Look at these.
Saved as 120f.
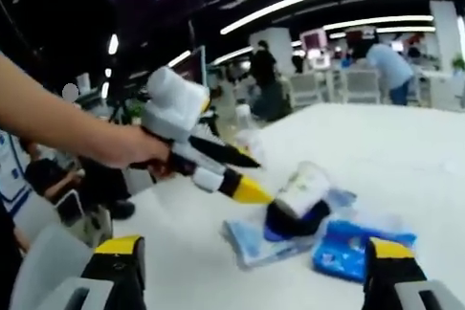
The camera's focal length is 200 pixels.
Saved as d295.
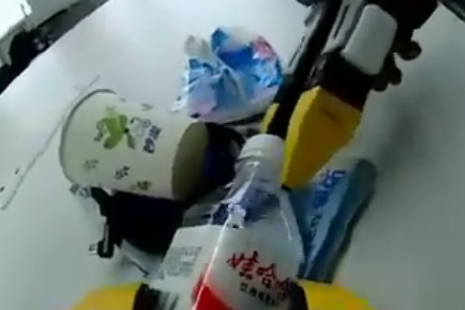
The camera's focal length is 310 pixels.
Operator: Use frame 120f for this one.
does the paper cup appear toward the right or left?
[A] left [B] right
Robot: B
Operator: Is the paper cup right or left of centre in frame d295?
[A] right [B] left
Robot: B
